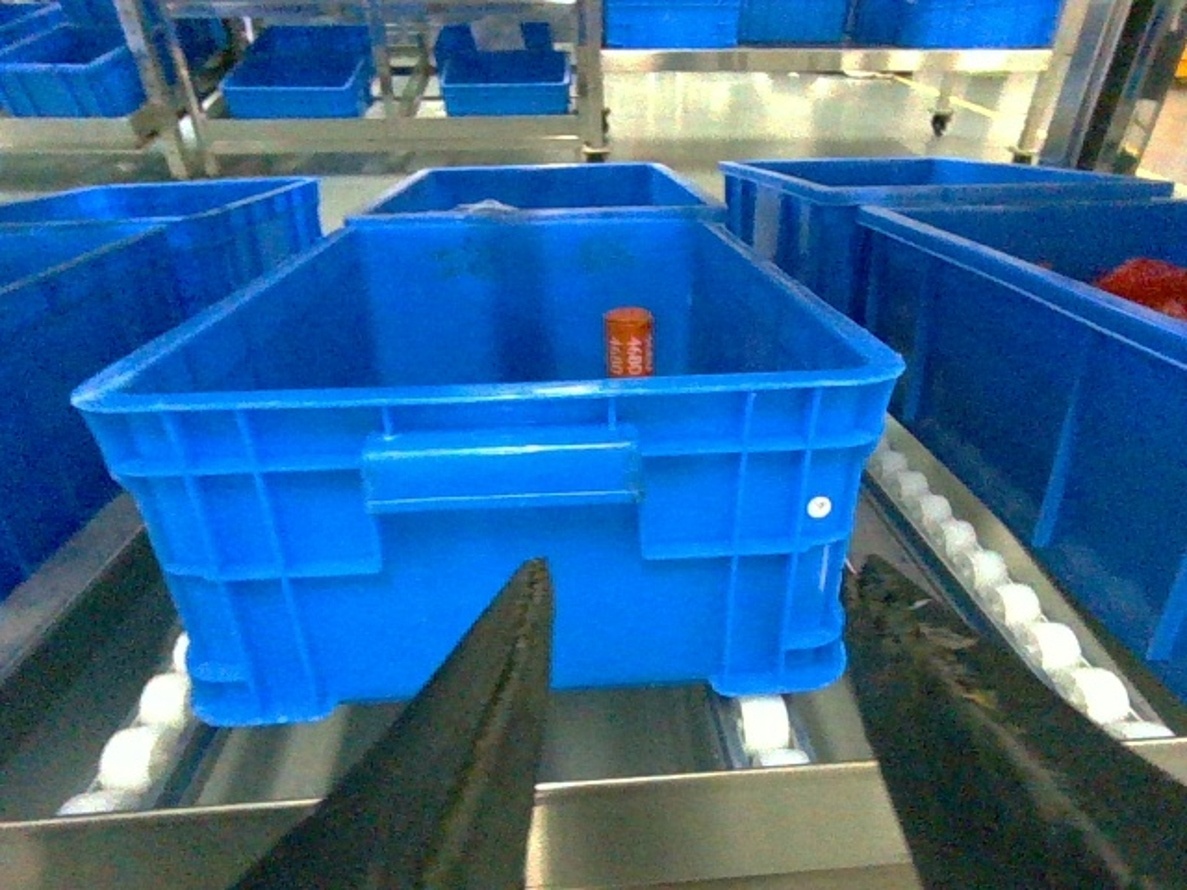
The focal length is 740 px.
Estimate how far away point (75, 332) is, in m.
0.52
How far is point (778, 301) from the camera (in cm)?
43.4
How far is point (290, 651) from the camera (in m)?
0.33
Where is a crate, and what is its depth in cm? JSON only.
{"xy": [340, 455], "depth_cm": 28.6}
